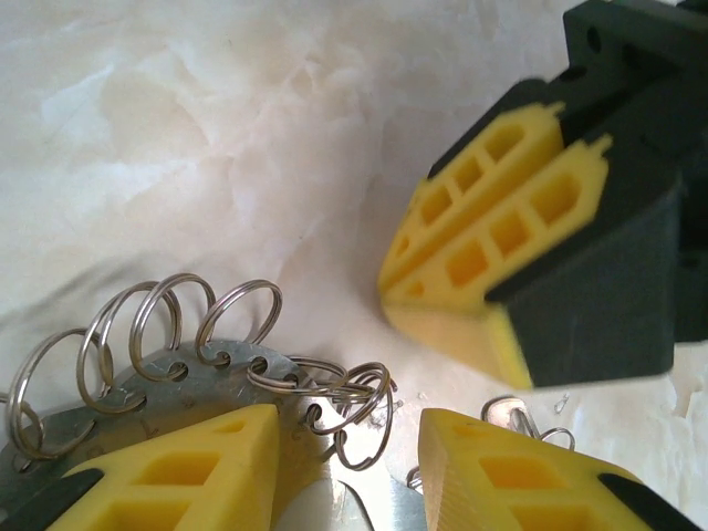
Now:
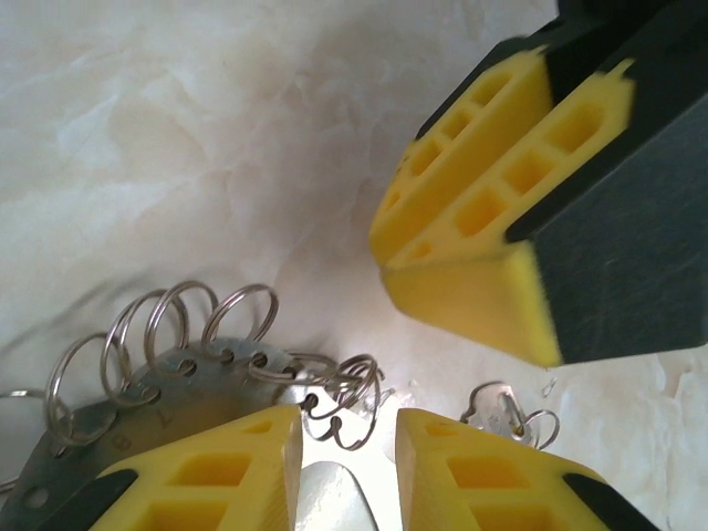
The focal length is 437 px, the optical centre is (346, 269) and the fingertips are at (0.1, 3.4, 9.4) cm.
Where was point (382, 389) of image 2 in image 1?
[393, 401]
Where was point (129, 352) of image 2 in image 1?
[112, 352]
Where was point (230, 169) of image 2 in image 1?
[233, 156]
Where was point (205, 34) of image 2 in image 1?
[210, 11]
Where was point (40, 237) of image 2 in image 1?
[15, 218]
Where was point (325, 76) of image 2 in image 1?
[337, 64]
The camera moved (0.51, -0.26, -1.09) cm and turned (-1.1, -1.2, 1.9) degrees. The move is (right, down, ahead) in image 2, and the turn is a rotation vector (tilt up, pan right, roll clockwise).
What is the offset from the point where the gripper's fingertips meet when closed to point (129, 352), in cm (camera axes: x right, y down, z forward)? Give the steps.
Same point in image 1: (112, 352)
Lens distortion: small
Corrected for the turn = (112, 352) rotated by (1.1, 1.2, -1.9) degrees = (127, 350)
Parallax in x = 127 - 129 = -2 px, too small to triangulate
Depth by eye ≈ 10.3 cm
Right of the camera = (x - centre x) × depth / focal length = (129 - 346) × 10.3 / 437 = -5.1 cm
Down from the camera = (y - centre y) × depth / focal length = (352 - 269) × 10.3 / 437 = 2.0 cm
Offset = (right, down, depth) - fingertips = (-5.1, 2.0, 10.3) - (0.1, 3.4, 9.4) = (-5.2, -1.4, 0.9) cm
Is that point where the fingertips would close? no
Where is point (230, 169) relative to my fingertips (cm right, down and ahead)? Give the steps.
Same point in image 1: (233, 156)
Lens distortion: small
Corrected for the turn = (233, 156) rotated by (1.1, 1.2, -1.9) degrees = (238, 151)
Parallax in y = 151 - 169 = -18 px
Pixels from centre = 151 - 269 = -118 px
Depth = (focal length × move down - pixels from centre × move ahead) / parallax = (437 × (-0.26) - (-118) × (-1.09)) / (-18) = (-113.62 - 128.62) / (-18) = -242.24 / (-18) = 13.5 cm
Right of the camera = (x - centre x) × depth / focal length = (230 - 346) × 13.5 / 437 = -3.6 cm
Down from the camera = (y - centre y) × depth / focal length = (169 - 269) × 13.5 / 437 = -3.1 cm
Offset = (right, down, depth) - fingertips = (-3.6, -3.1, 13.5) - (0.1, 3.4, 9.4) = (-3.7, -6.5, 4.1) cm
Is that point where the fingertips would close? no
